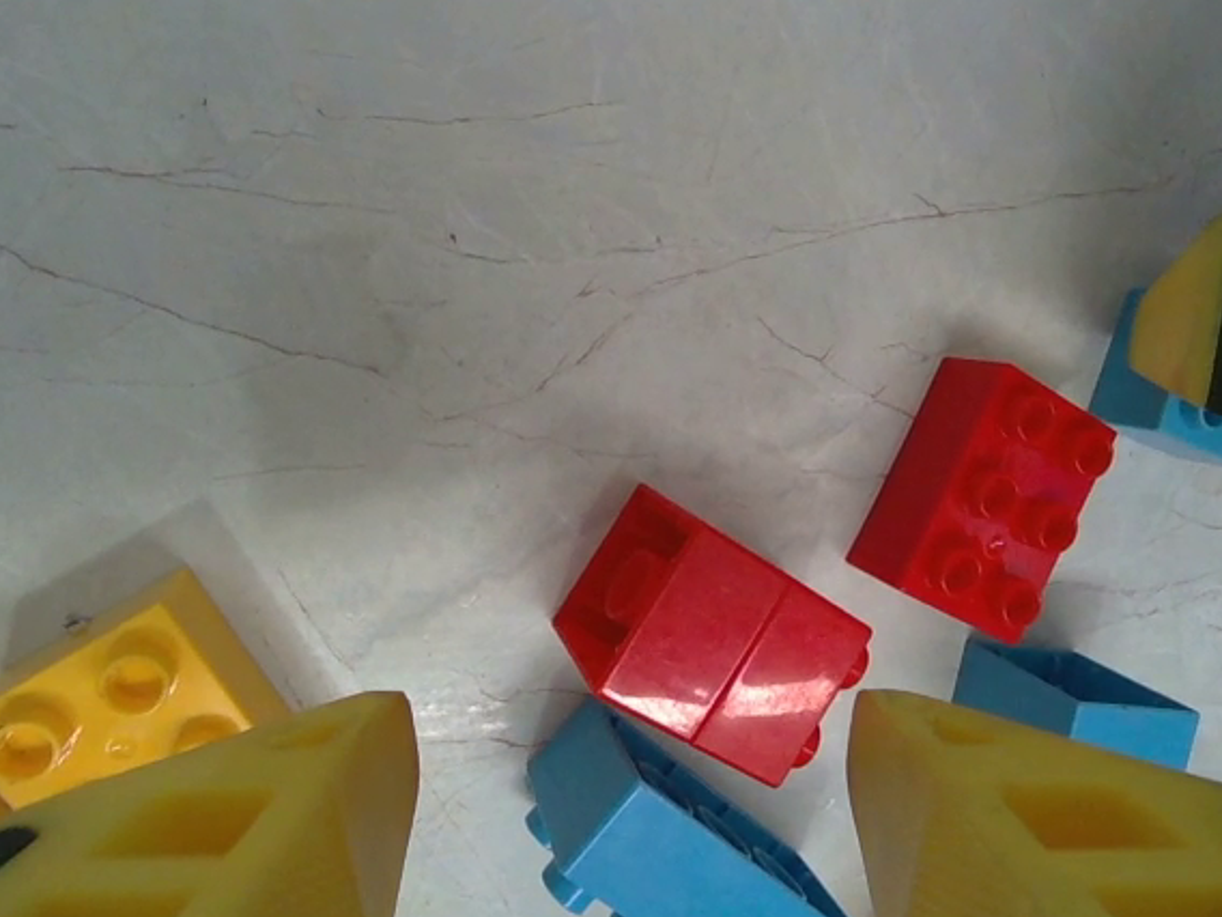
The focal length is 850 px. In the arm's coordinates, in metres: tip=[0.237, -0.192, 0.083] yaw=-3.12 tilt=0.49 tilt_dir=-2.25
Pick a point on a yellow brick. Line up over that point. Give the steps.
Yellow brick: pixel (155, 683)
Where the gripper would land: (512, 582)
Offset right in the picture ≈ -0.055 m
Offset up in the picture ≈ -0.005 m
Picture right, in the arm's axes = (cos(yaw), sin(yaw)) = (cos(-3.12), sin(-3.12)) = (-1.000, -0.022)
Picture up, in the arm's axes = (-sin(yaw), cos(yaw)) = (0.022, -1.000)
Move = offset right × picture right + offset up × picture up = -0.055 × (-1.000, -0.022) + (-0.005) × (0.022, -1.000) = (0.055, 0.006) m
New position = tip + move = (0.237, -0.192) + (0.055, 0.006) = (0.292, -0.186) m
Length of the move = √(0.055² + 0.006²) = 0.055 m
Lined up to begin with (within 0.02 m)? 0.055 ≥ 0.02, so no
